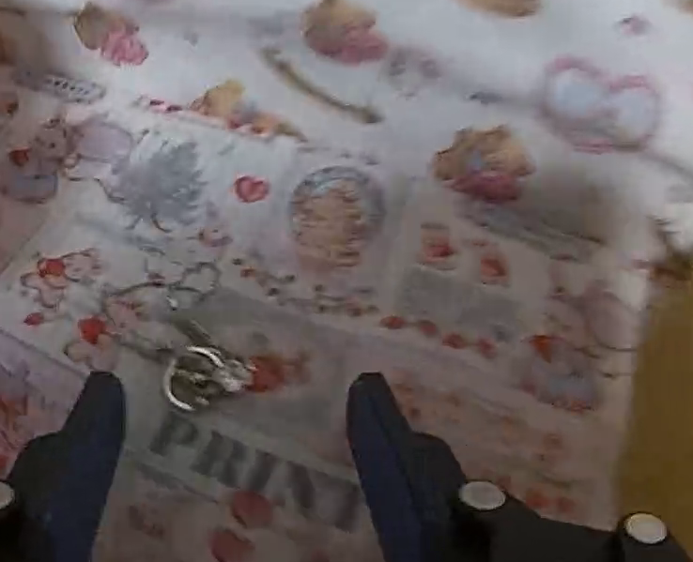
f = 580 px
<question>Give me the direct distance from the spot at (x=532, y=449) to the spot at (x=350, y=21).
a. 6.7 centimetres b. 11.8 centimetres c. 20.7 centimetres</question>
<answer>b</answer>
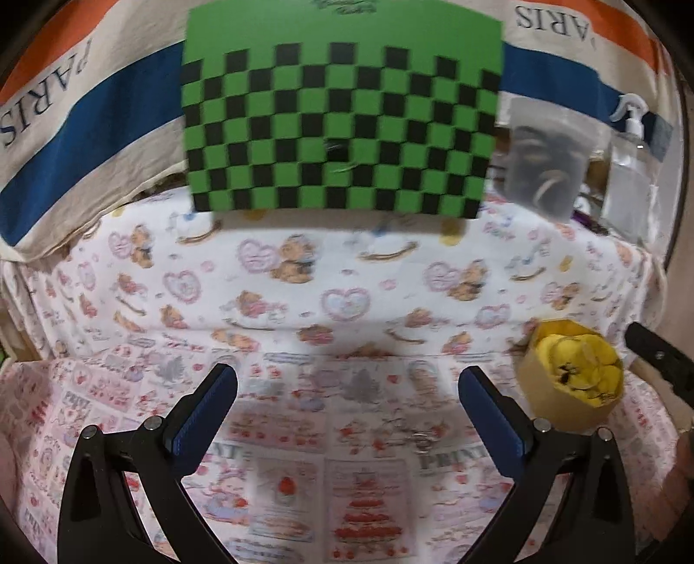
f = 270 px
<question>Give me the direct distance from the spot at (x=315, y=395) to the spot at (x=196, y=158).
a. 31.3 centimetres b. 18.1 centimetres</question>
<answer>b</answer>
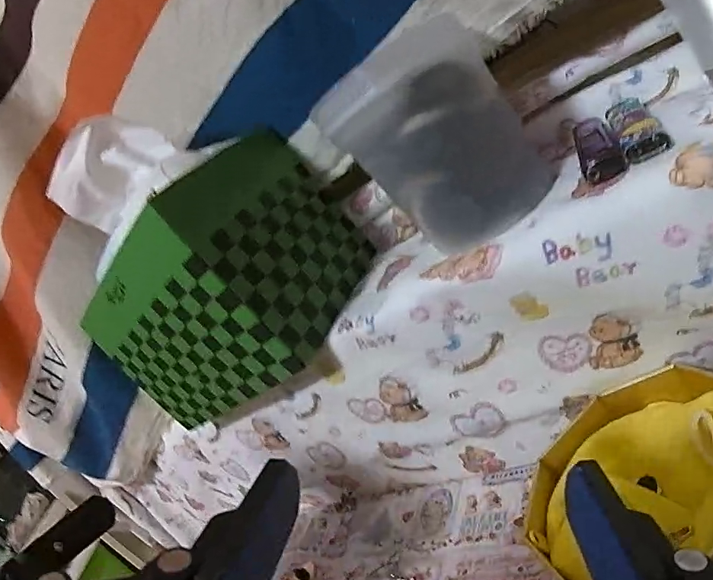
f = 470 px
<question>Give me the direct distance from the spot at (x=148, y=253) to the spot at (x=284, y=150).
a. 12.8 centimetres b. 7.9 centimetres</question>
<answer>a</answer>
